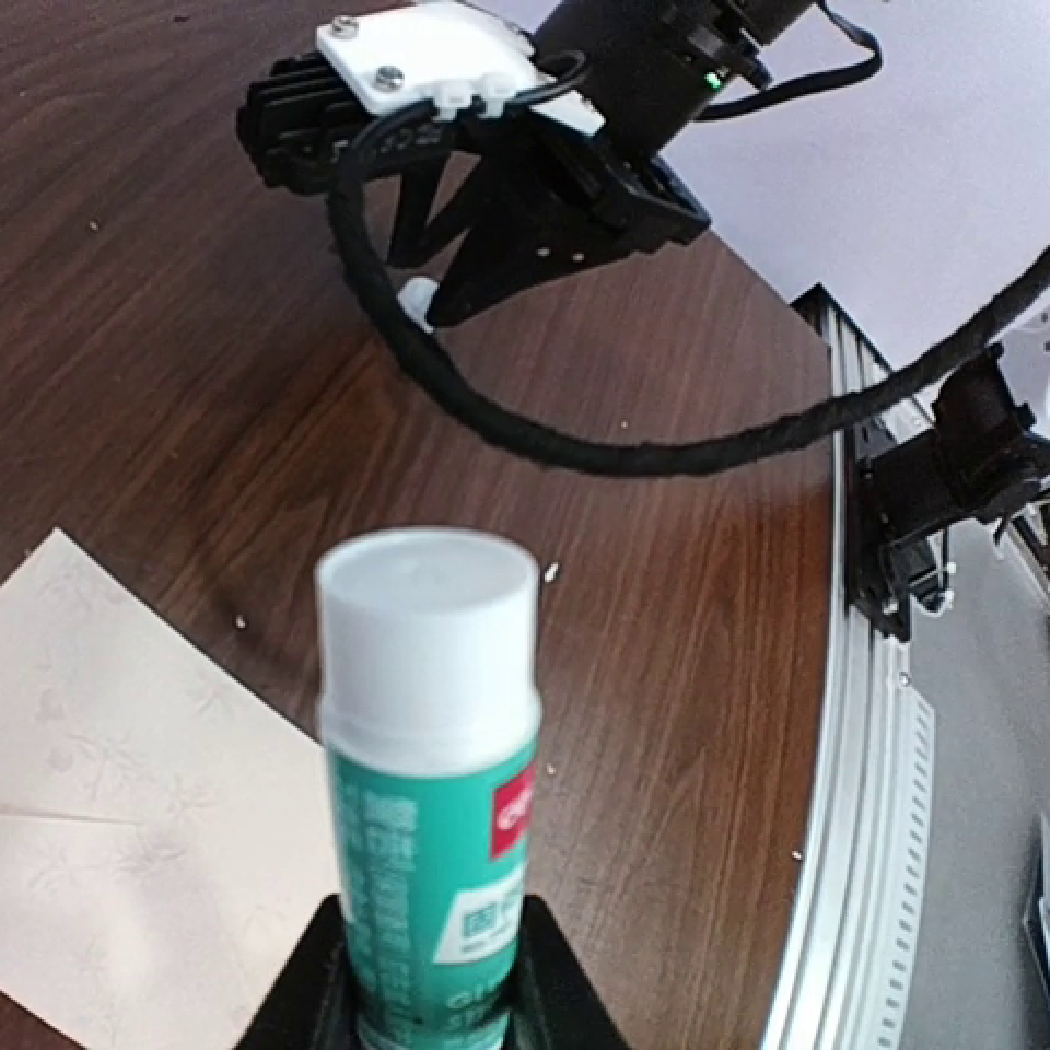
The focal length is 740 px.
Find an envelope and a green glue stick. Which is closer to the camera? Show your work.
Envelope: at (82, 808), depth ≈ 17.3 cm
Green glue stick: at (427, 611), depth ≈ 5.1 cm
Compare the depths: 5.1 < 17.3
Answer: green glue stick
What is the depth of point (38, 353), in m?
0.215
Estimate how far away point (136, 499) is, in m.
0.215
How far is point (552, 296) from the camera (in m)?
0.355
